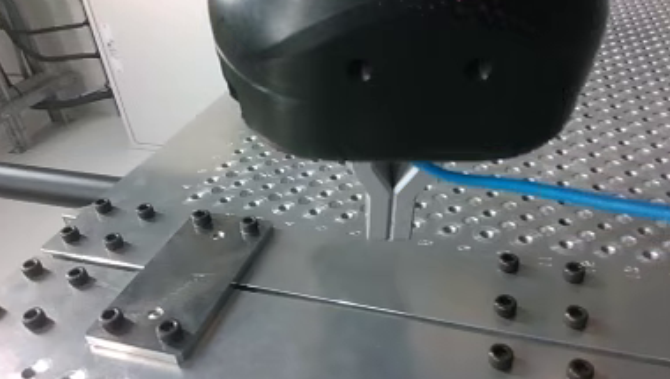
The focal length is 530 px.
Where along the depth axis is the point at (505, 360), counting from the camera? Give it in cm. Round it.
About 21 centimetres
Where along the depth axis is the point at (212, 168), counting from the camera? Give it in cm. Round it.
About 37 centimetres
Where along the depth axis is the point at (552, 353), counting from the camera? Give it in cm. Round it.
About 22 centimetres
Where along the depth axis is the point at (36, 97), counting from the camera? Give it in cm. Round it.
About 194 centimetres
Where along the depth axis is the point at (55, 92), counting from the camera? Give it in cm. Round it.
About 202 centimetres
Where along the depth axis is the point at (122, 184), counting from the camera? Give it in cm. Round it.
About 36 centimetres
